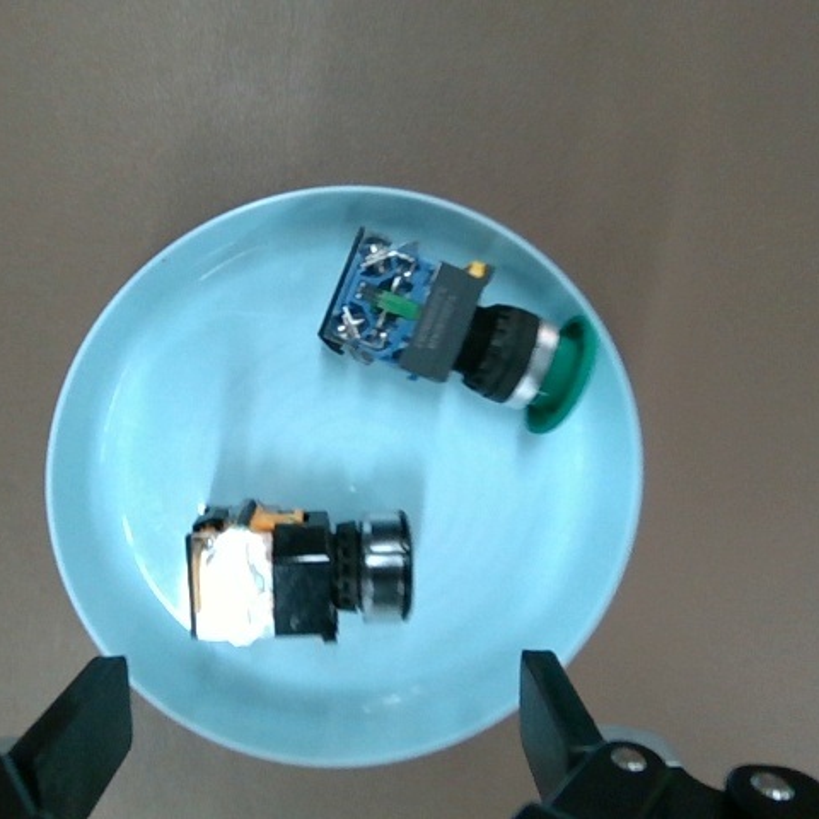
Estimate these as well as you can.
Q: Tell me the horizontal and vertical moves to align the end effector with the light blue plate located at (x=203, y=393).
A: 4.3 cm left; 6.5 cm up
Q: What is the projected distance from the fingertips to the light blue plate located at (x=203, y=393) along the approach direction?
A: 5.2 cm
